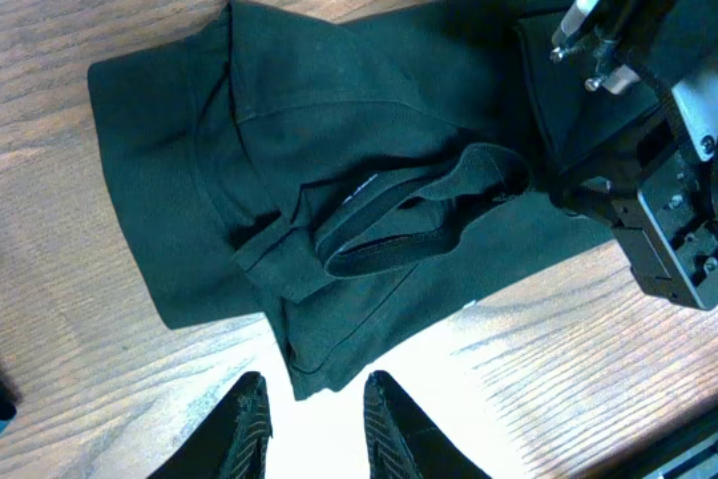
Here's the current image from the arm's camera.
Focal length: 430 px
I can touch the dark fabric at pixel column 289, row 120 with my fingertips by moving 1.7 cm left, 2.0 cm up and 20.8 cm forward.
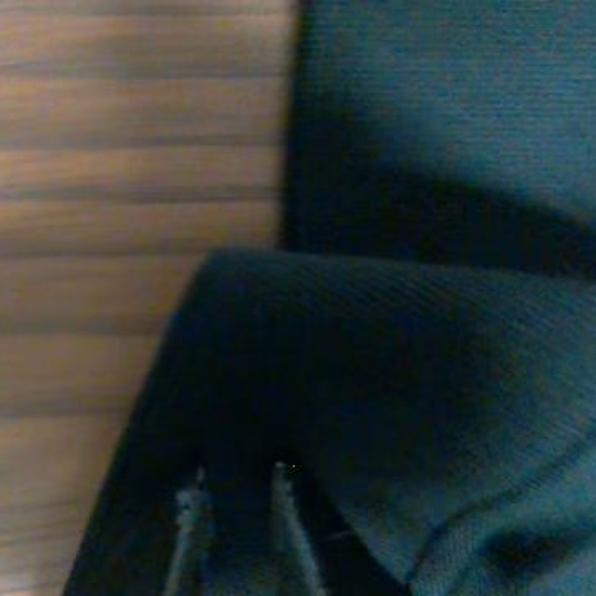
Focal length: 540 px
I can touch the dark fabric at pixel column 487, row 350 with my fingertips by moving 4.9 cm right, 1.7 cm up and 1.8 cm forward.
